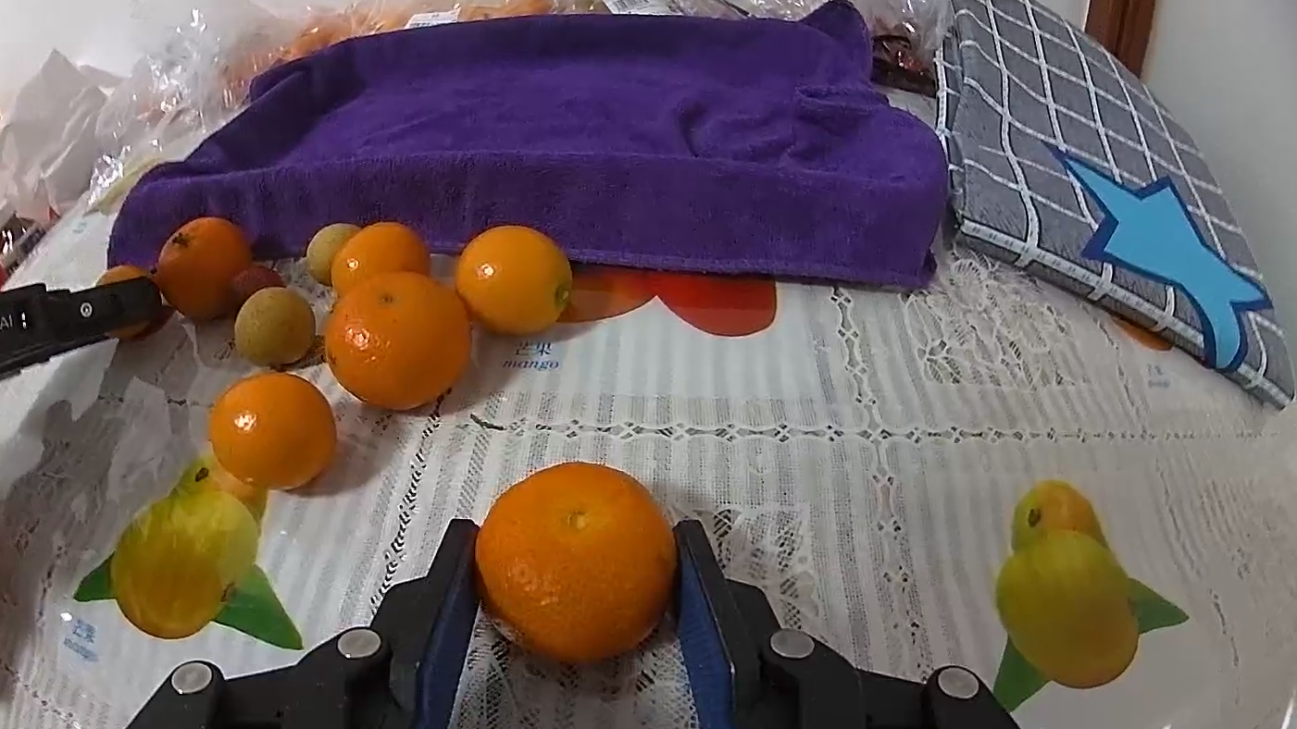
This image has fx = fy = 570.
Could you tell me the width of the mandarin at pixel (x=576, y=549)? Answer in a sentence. A gripper closing on the mandarin at pixel (x=576, y=549) needs an opening of about 3.8cm.
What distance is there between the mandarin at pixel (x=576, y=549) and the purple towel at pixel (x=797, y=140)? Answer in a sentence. In the real scene, the mandarin at pixel (x=576, y=549) and the purple towel at pixel (x=797, y=140) are separated by 20.9cm, point to point.
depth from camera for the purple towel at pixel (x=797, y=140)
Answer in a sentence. The estimated depth of the purple towel at pixel (x=797, y=140) from the camera is 22.1cm.
